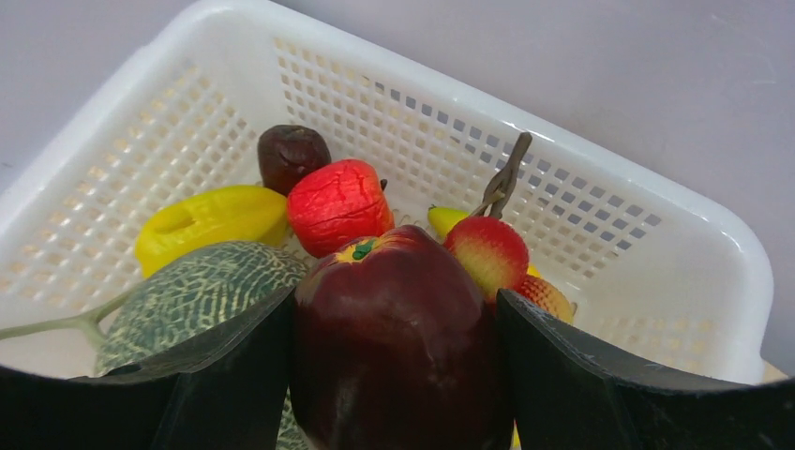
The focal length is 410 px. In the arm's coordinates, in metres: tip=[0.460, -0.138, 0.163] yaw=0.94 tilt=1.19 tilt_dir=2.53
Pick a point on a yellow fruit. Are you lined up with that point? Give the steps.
Yellow fruit: at (211, 220)
Where the gripper would land if it went straight down: (399, 302)
Gap right in the image ~ -0.119 m
Gap up in the image ~ 0.067 m
Image right, in the arm's axes = (cos(yaw), sin(yaw)) = (cos(0.94), sin(0.94)) = (0.590, 0.808)
Image up, in the arm's axes = (-sin(yaw), cos(yaw)) = (-0.808, 0.590)
Move = gap right * image right + gap up * image up = -0.119 * (0.590, 0.808) + 0.067 * (-0.808, 0.590) = (-0.124, -0.057) m
Target = tip + move = (0.460, -0.138) + (-0.124, -0.057) = (0.336, -0.195) m
Distance to move = sqrt((-0.124)**2 + (-0.057)**2) = 0.136 m
Lined up (within 0.02 m)? 0.136 >= 0.02, so no
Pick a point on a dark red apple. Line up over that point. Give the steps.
Dark red apple: at (394, 366)
Where the gripper would land if it went straight down: (399, 302)
Gap right in the image ~ 0.001 m
Gap up in the image ~ -0.023 m
Image right, in the arm's axes = (cos(yaw), sin(yaw)) = (cos(0.94), sin(0.94)) = (0.590, 0.808)
Image up, in the arm's axes = (-sin(yaw), cos(yaw)) = (-0.808, 0.590)
Move = gap right * image right + gap up * image up = 0.001 * (0.590, 0.808) + (-0.023) * (-0.808, 0.590) = (0.019, -0.013) m
Target = tip + move = (0.460, -0.138) + (0.019, -0.013) = (0.479, -0.151) m
Distance to move = sqrt(0.019**2 + (-0.013)**2) = 0.023 m
Lined up already (within 0.02 m)? 0.023 >= 0.02, so no
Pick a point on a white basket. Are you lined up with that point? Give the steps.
White basket: at (656, 234)
Where the gripper would land if it went straight down: (399, 302)
Gap right in the image ~ 0.132 m
Gap up in the image ~ 0.046 m
Image right, in the arm's axes = (cos(yaw), sin(yaw)) = (cos(0.94), sin(0.94)) = (0.590, 0.808)
Image up, in the arm's axes = (-sin(yaw), cos(yaw)) = (-0.808, 0.590)
Move = gap right * image right + gap up * image up = 0.132 * (0.590, 0.808) + 0.046 * (-0.808, 0.590) = (0.041, 0.134) m
Target = tip + move = (0.460, -0.138) + (0.041, 0.134) = (0.501, -0.004) m
Distance to move = sqrt(0.041**2 + 0.134**2) = 0.140 m
Lined up (within 0.02 m)? 0.140 >= 0.02, so no
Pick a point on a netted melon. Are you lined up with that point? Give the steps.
Netted melon: at (187, 295)
Where the gripper would land if it went straight down: (399, 302)
Gap right in the image ~ -0.090 m
Gap up in the image ~ 0.008 m
Image right, in the arm's axes = (cos(yaw), sin(yaw)) = (cos(0.94), sin(0.94)) = (0.590, 0.808)
Image up, in the arm's axes = (-sin(yaw), cos(yaw)) = (-0.808, 0.590)
Move = gap right * image right + gap up * image up = -0.090 * (0.590, 0.808) + 0.008 * (-0.808, 0.590) = (-0.060, -0.068) m
Target = tip + move = (0.460, -0.138) + (-0.060, -0.068) = (0.400, -0.206) m
Distance to move = sqrt((-0.060)**2 + (-0.068)**2) = 0.091 m
Lined up (within 0.02 m)? 0.091 >= 0.02, so no
